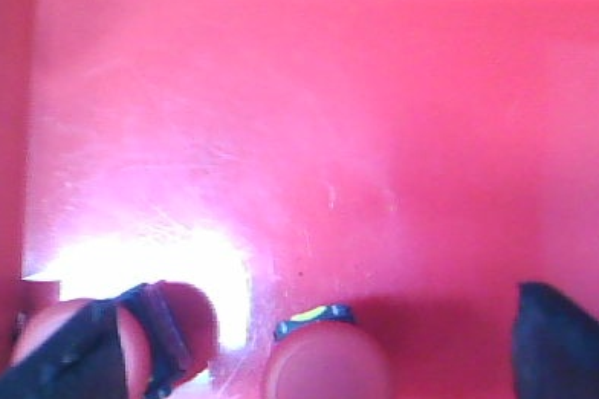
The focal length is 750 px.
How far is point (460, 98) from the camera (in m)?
0.30
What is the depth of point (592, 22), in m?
0.30
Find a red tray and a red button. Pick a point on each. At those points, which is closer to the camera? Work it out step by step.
Red tray: pixel (439, 101), depth ≈ 30.1 cm
Red button: pixel (329, 390), depth ≈ 21.1 cm
Comparison: 21.1 < 30.1
Closer: red button
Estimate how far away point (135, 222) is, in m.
0.29
